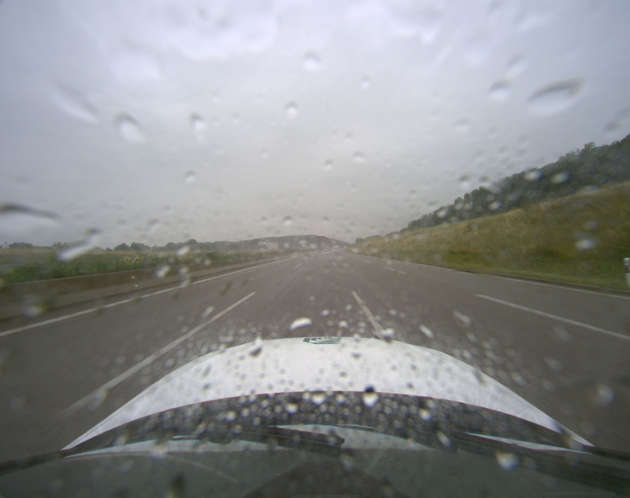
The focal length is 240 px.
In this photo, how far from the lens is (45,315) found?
6034mm

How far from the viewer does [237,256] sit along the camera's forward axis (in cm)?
2173

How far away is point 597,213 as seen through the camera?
48.0 ft

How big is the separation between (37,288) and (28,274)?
2.48 feet

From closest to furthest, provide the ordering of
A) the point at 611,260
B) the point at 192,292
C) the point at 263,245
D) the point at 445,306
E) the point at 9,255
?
the point at 445,306 < the point at 192,292 < the point at 611,260 < the point at 9,255 < the point at 263,245

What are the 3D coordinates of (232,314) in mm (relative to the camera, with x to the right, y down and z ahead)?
(-2126, 1607, 5760)

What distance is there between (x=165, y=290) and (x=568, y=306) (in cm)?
1298

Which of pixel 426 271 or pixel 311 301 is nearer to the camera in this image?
pixel 311 301

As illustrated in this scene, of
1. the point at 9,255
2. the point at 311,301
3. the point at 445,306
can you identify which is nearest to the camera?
the point at 445,306

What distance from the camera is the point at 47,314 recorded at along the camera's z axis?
20.1 ft

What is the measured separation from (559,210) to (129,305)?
2693cm

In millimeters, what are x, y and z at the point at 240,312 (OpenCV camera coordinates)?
(-1978, 1610, 5911)

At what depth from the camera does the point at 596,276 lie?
10.9 m

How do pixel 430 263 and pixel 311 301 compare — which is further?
pixel 430 263

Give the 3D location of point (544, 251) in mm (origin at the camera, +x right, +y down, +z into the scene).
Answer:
(14131, 259, 14801)

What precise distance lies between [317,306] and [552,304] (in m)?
6.13

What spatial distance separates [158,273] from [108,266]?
5.72 feet

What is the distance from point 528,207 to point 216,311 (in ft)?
94.5

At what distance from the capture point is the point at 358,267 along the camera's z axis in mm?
18822

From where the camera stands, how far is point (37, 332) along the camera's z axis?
4.77m

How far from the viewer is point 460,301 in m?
6.73

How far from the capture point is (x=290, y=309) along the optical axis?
630 cm

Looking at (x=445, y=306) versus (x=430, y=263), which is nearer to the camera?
(x=445, y=306)
